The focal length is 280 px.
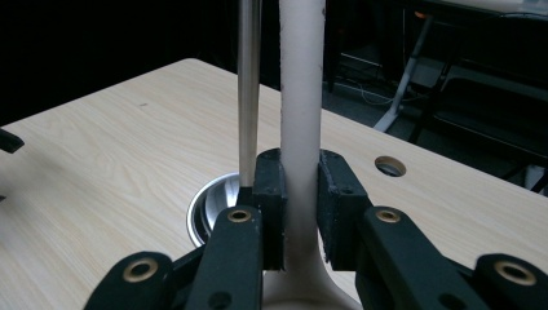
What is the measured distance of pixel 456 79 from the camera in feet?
3.876

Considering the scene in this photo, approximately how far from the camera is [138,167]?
0.410 metres

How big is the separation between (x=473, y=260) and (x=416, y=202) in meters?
0.094

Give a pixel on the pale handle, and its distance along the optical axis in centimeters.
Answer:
(301, 116), 8.6 centimeters

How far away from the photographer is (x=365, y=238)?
6.9 cm

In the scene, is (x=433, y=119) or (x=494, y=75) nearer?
(x=433, y=119)

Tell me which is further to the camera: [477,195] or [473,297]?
[477,195]

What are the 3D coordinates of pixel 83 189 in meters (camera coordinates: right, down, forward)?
(-0.254, 0.046, 0.373)

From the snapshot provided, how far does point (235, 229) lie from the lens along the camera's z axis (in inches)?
2.59

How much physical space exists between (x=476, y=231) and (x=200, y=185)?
37.0 centimetres

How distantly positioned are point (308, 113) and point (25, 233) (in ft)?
1.281

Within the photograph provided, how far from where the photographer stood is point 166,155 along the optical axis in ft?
1.419

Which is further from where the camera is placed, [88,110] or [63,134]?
[88,110]

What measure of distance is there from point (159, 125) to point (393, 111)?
1.501 meters

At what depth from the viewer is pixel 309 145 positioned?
0.290 feet

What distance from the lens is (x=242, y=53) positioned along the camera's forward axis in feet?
0.748

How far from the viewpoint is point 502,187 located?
429 mm

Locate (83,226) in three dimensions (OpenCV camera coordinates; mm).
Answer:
(-225, 86, 331)
